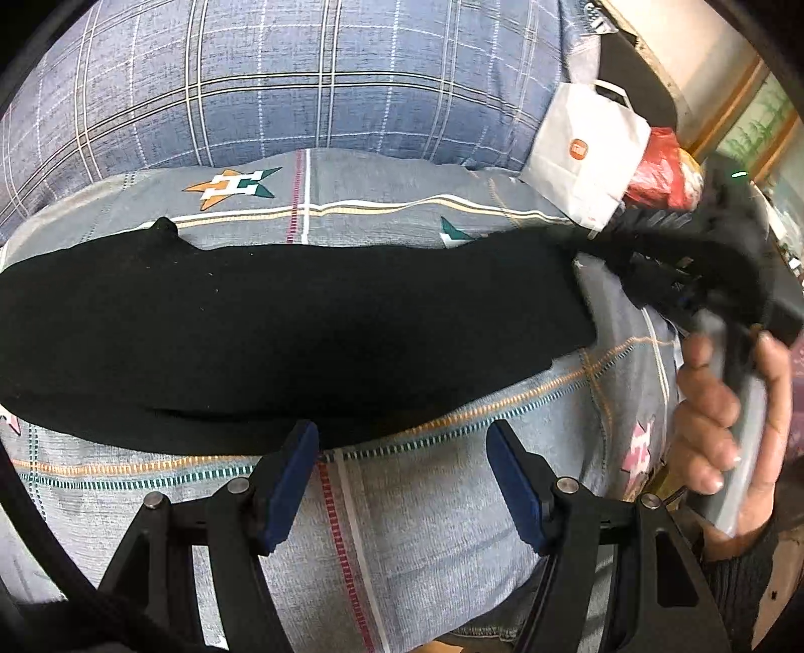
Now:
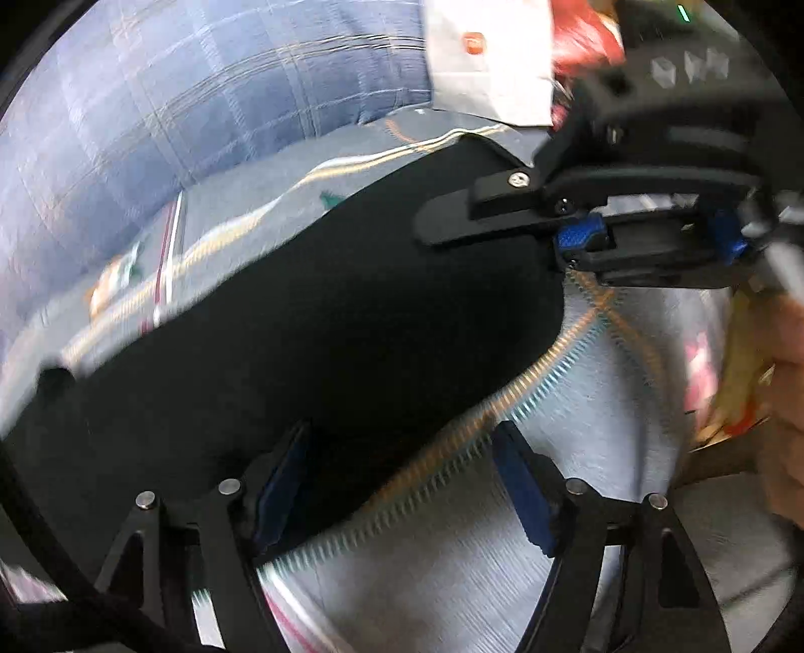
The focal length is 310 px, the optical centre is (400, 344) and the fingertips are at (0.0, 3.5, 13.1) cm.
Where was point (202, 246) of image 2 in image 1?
[340, 207]
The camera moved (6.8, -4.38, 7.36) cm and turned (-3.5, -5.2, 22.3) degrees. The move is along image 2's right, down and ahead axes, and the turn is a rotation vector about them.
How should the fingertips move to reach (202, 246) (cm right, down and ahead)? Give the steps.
Match in image 1: (340, 207)
Lens distortion: too large to triangulate
Depth by eye ≈ 18.4 cm
Right of the camera ≈ -14.4 cm
Down from the camera ≈ -7.1 cm
Offset = (right, down, depth) - fingertips = (-14.4, -7.1, 18.4) - (0.0, 3.5, 13.1) = (-14.4, -10.6, 5.3) cm
Would the fingertips close on that exact spot? no
